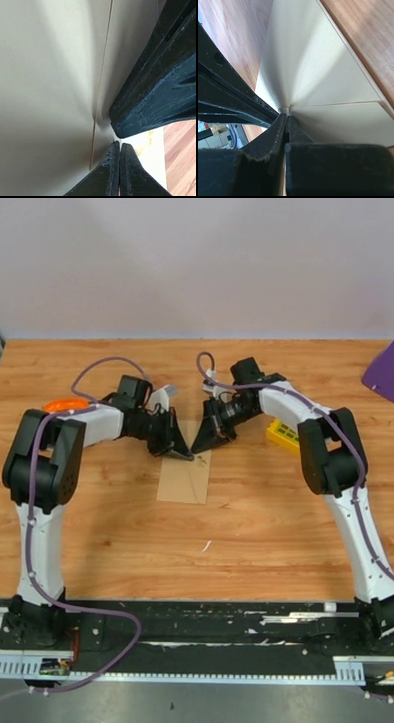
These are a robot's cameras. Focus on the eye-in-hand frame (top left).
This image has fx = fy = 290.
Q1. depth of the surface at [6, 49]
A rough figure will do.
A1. 10 cm or so.

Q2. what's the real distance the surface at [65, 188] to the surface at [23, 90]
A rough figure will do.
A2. I get 6 cm.

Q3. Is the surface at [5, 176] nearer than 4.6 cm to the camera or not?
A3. no

